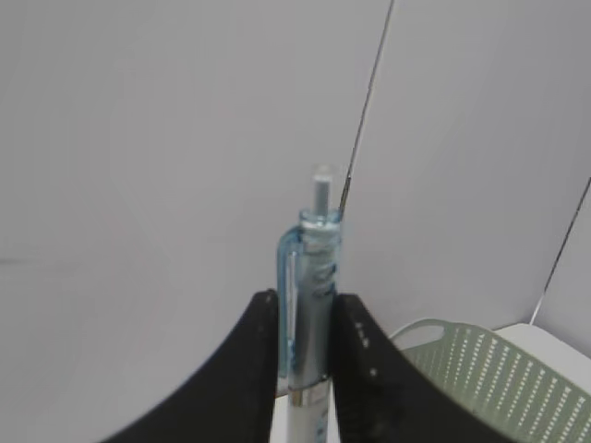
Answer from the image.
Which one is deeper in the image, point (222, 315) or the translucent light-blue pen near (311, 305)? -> point (222, 315)
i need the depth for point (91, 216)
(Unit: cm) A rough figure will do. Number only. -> 28
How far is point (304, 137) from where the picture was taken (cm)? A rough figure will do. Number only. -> 34
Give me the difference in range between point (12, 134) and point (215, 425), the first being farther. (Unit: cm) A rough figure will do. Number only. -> 18
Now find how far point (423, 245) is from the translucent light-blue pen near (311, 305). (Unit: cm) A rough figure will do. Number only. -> 38
